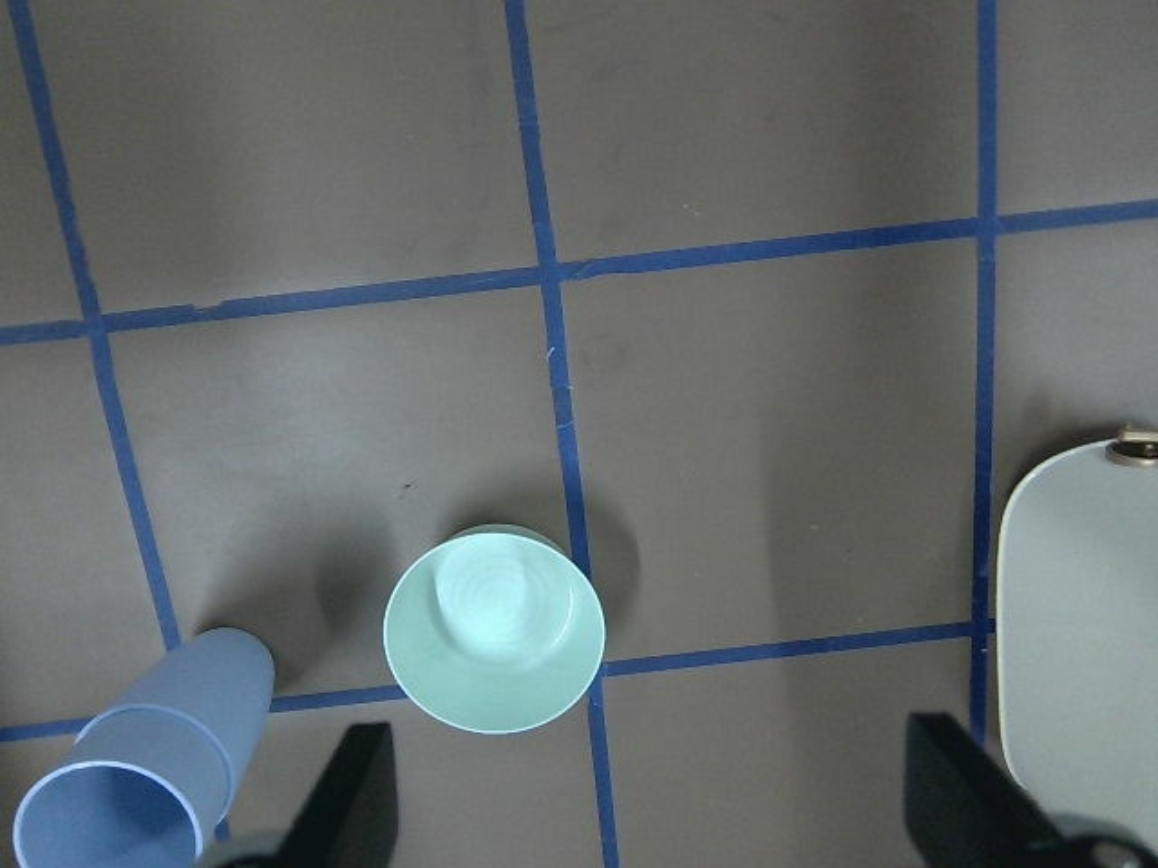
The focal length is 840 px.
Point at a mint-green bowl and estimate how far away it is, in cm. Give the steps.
Pixel: (493, 624)
Endpoints: (419, 558), (569, 708)
Apparent size = sqrt((569 - 419)**2 + (708 - 558)**2) = 212 px
Actual size ~ 11.7 cm
Depth = focal length * actual size / apparent size = 840 * 11.7 / 212 = 46.4 cm
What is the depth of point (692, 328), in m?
0.457
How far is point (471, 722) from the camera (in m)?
0.464
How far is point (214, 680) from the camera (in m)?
0.430
